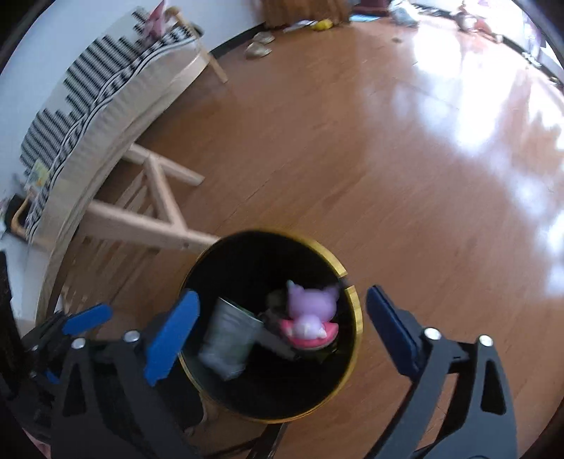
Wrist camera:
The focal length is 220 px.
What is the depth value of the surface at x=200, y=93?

~44.9 inches

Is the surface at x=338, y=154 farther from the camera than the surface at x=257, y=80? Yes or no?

No

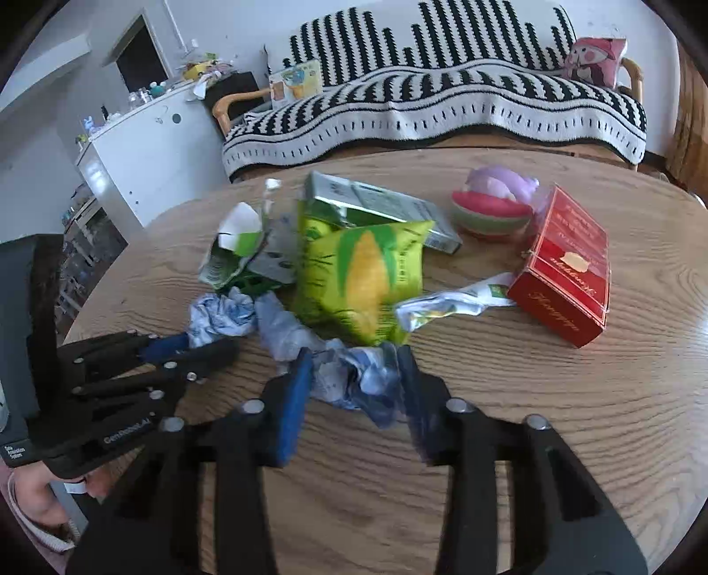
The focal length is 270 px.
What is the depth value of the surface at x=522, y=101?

~20.1 inches

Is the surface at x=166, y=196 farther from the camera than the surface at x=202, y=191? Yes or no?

No

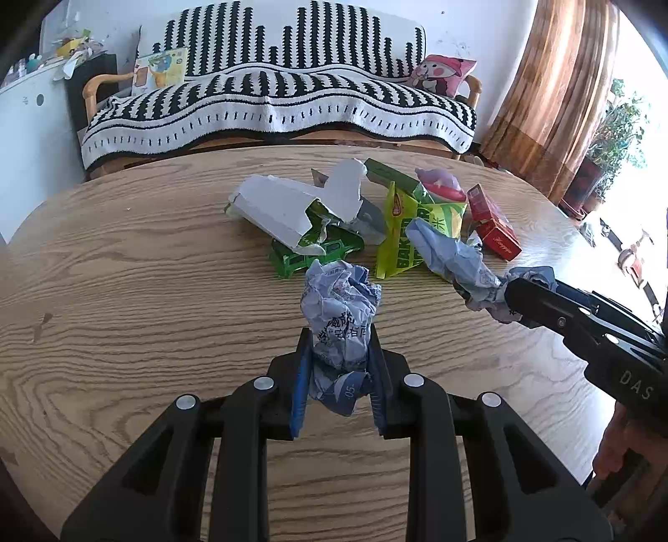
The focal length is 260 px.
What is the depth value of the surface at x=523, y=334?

~7.4 inches

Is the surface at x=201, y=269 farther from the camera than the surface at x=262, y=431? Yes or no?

Yes

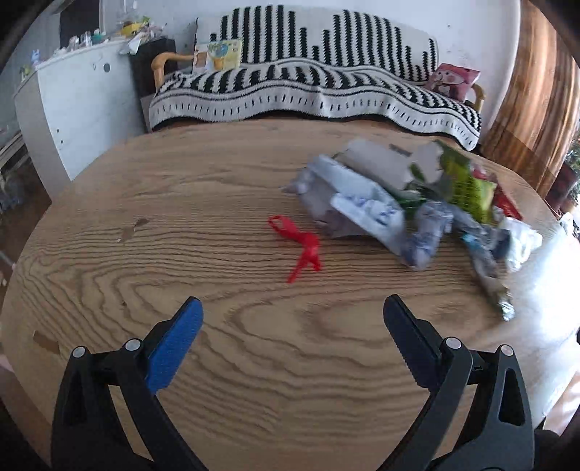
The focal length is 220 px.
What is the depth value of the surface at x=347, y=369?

~4.9 inches

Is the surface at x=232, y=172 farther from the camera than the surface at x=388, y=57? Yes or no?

No

